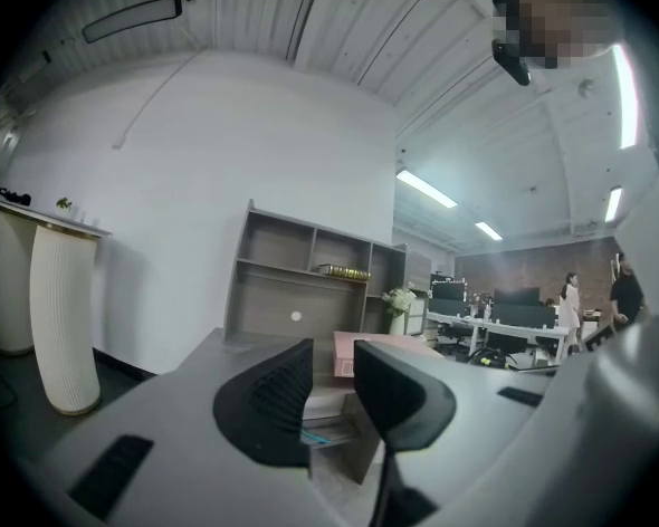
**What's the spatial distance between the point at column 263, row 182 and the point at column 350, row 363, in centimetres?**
About 89.9 cm apart.

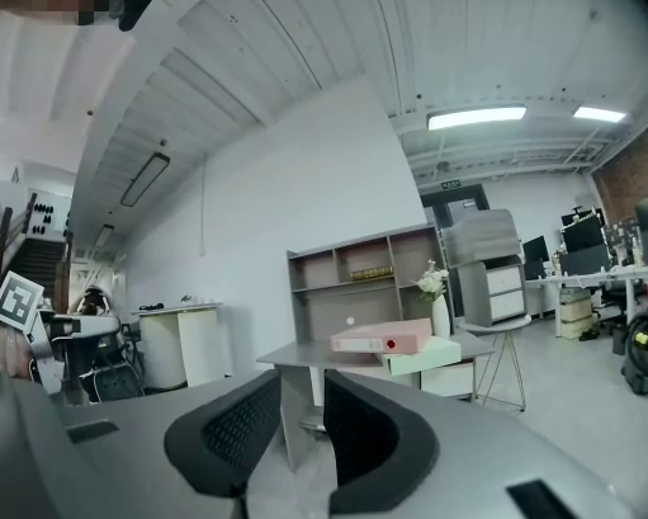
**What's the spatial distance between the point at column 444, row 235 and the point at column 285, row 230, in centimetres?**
About 124.3 cm apart.

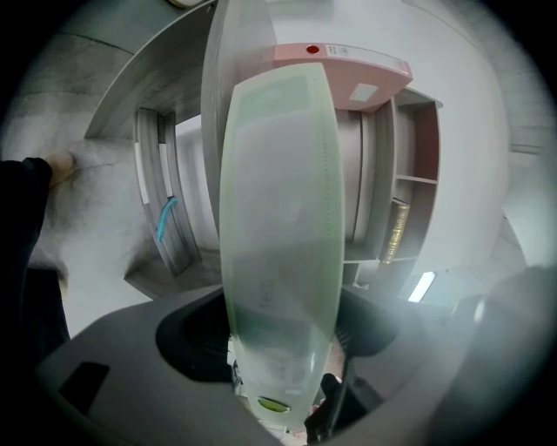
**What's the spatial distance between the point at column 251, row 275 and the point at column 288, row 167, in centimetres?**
About 6.7 cm apart.

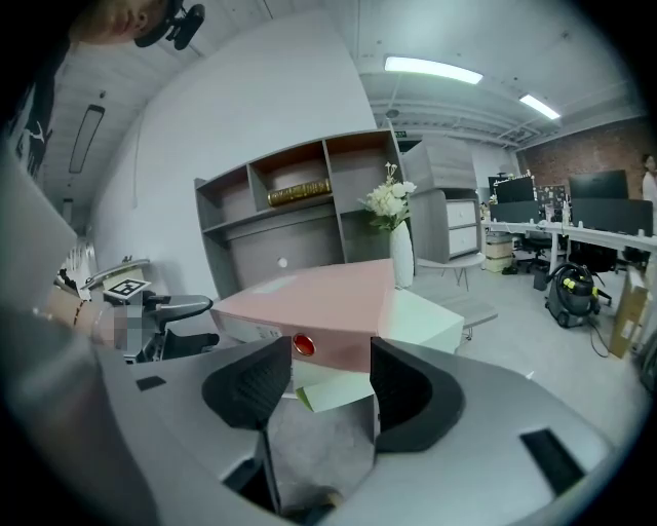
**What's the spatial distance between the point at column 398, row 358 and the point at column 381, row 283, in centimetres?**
About 14.9 cm apart.

